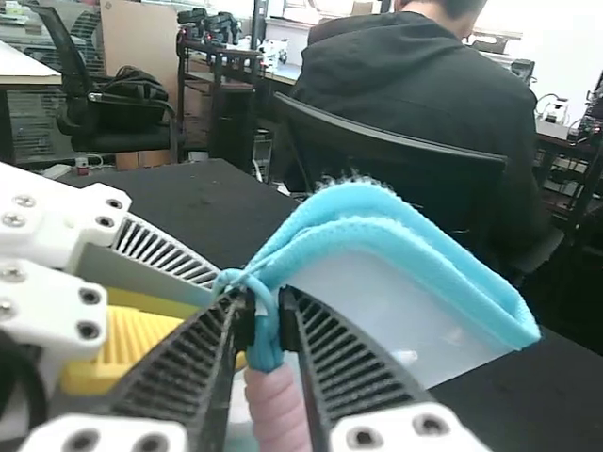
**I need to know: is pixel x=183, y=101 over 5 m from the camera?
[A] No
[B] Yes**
A

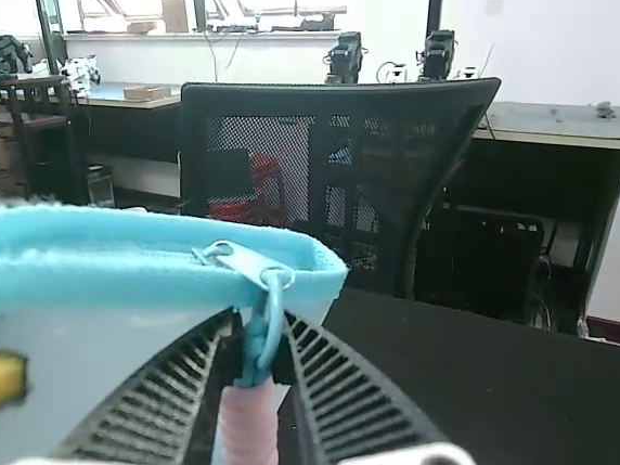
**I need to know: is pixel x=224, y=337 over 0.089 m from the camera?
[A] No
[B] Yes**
B

